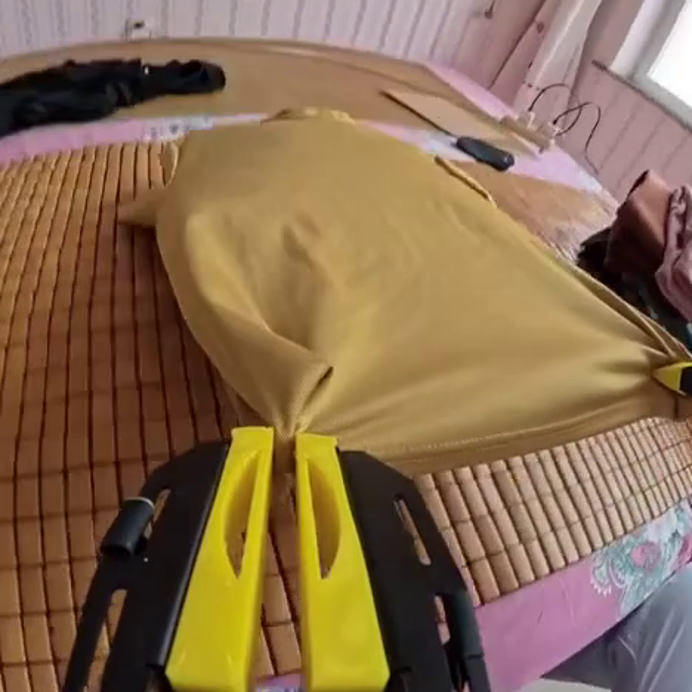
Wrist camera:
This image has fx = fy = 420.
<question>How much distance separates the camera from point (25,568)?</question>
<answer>About 22.5 centimeters.</answer>
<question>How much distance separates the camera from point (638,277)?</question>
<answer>About 67.2 centimeters.</answer>
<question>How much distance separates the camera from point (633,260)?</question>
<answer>About 67.0 centimeters.</answer>
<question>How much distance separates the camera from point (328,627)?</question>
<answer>About 6.2 centimeters.</answer>
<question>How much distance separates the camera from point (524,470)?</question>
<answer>About 41.1 centimeters.</answer>
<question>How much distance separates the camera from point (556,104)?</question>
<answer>About 174.4 centimeters.</answer>
